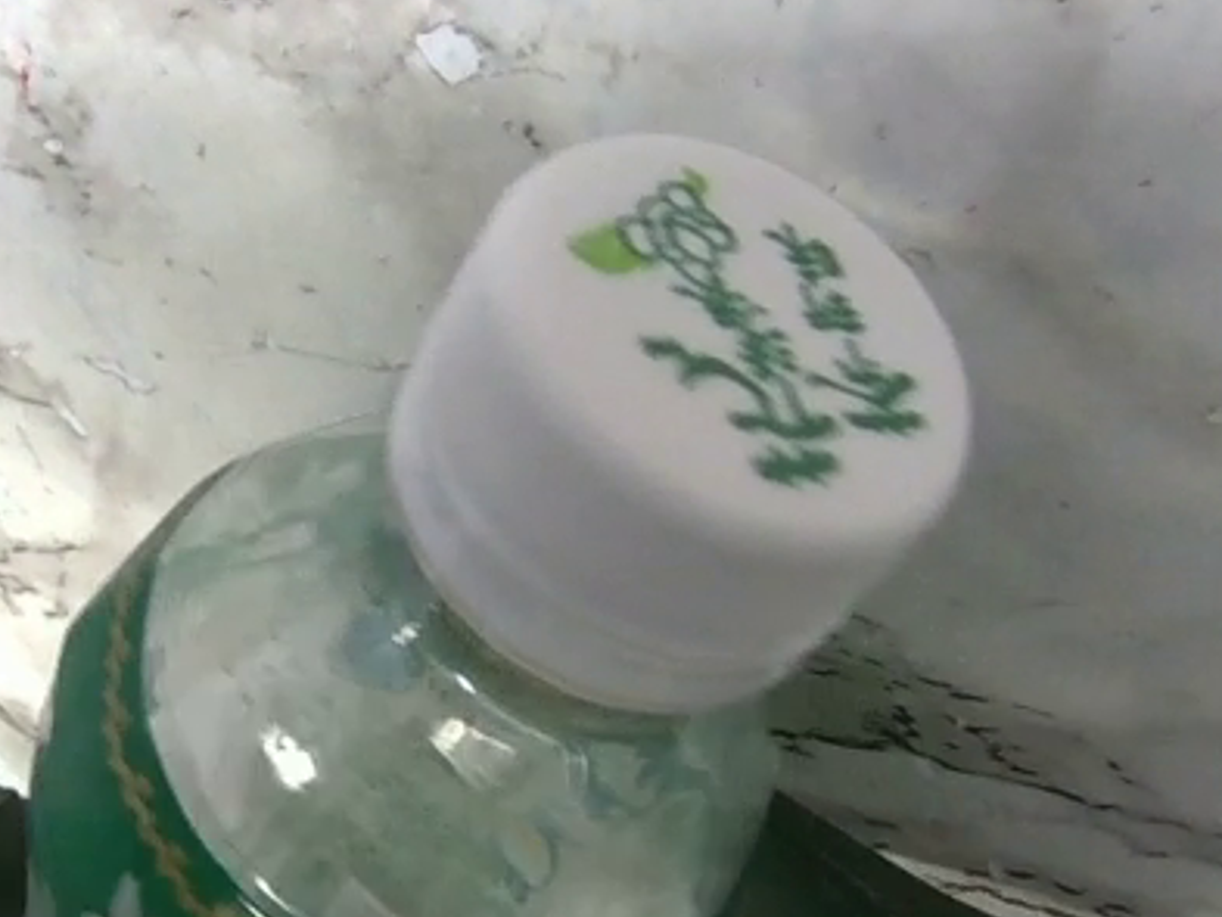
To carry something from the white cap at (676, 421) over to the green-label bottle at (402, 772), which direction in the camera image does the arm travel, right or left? Left.
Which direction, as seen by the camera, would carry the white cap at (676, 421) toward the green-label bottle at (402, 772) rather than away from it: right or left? Left.
